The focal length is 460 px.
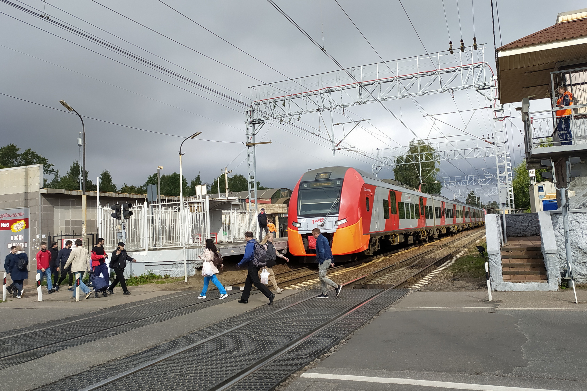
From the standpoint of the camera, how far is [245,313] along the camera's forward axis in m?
8.85

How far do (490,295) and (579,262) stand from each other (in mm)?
2648

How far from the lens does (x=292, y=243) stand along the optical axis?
53.9 ft

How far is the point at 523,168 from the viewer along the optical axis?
2672 inches

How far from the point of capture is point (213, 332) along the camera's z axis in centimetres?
734

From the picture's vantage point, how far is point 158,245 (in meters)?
17.0

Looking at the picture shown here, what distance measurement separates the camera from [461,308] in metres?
8.34

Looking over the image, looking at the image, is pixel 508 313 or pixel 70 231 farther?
pixel 70 231

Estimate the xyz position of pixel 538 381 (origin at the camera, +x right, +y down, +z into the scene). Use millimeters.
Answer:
(2416, 1838, 4535)

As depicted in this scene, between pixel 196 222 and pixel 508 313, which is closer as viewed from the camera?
pixel 508 313

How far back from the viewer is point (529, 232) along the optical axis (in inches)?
666

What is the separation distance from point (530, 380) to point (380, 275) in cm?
945

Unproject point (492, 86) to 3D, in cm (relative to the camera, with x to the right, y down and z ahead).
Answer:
(837, -460, 1939)

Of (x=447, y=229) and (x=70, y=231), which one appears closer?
(x=70, y=231)

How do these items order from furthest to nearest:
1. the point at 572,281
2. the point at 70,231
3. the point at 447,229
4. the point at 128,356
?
the point at 447,229 > the point at 70,231 > the point at 572,281 > the point at 128,356

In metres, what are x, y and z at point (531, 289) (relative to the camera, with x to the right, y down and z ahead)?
(5.09, 2.00, 9.84)

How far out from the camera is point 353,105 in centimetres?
2127

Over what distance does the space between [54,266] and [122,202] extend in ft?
36.3

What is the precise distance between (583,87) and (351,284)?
8.24 meters

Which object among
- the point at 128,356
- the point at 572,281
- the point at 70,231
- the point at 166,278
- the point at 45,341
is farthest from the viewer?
the point at 70,231

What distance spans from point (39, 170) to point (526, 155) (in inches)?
805

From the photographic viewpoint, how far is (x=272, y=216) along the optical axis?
33.8 m

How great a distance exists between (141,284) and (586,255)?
12.6 metres
